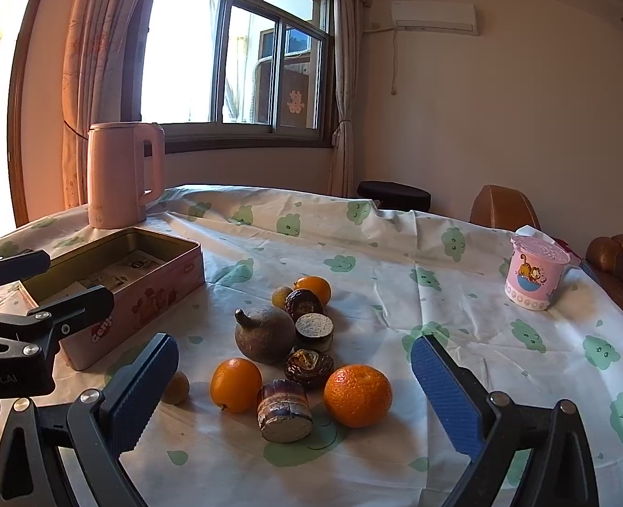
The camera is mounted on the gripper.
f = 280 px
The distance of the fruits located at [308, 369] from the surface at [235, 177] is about 161.3 cm.
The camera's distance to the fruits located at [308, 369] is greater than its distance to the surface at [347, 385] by 2.7 cm.
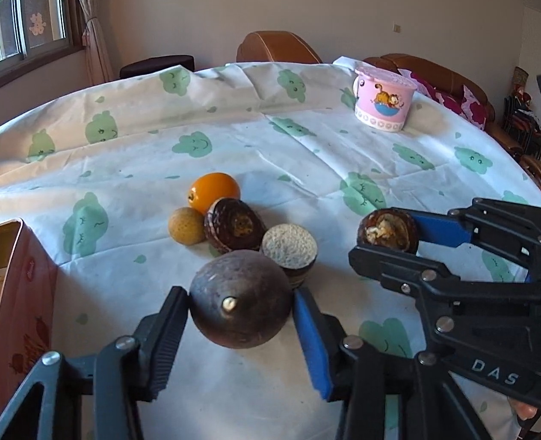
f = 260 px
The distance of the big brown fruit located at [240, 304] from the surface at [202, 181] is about 10.7 cm.
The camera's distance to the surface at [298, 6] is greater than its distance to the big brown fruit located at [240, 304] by 167.6 cm.
